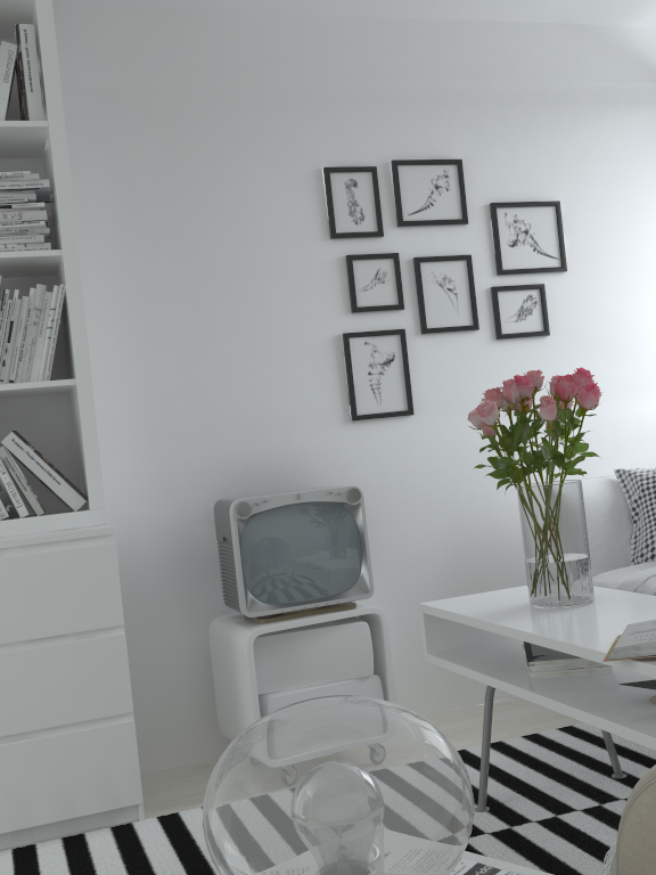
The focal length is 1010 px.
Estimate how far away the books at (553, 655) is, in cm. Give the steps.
Edge pixels: (523, 644), (593, 665)
Actual span ≈ 18.0 cm
Span in the image = √((593 − 523)² + (665 − 644)²) = 73 px
Distance = focal length × actual span ÷ span in the image = 1010 × 18.0 ÷ 73 = 249.0 cm
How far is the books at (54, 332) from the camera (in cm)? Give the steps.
Edge pixels: (59, 284), (48, 380)
Actual span ≈ 29.0 cm
Span in the image = √((59 − 48)² + (380 − 284)²) = 97 px
Distance = focal length × actual span ÷ span in the image = 1010 × 29.0 ÷ 97 = 302.0 cm
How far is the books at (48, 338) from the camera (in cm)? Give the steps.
Edge pixels: (55, 285), (43, 380)
Actual span ≈ 28.9 cm
Span in the image = √((55 − 43)² + (380 − 285)²) = 96 px
Distance = focal length × actual span ÷ span in the image = 1010 × 28.9 ÷ 96 = 304.1 cm
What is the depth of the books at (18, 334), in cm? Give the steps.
Edge pixels: (26, 296), (9, 382)
Actual span ≈ 26.2 cm
Span in the image = √((26 − 9)² + (382 − 296)²) = 88 px
Distance = focal length × actual span ÷ span in the image = 1010 × 26.2 ÷ 88 = 300.7 cm
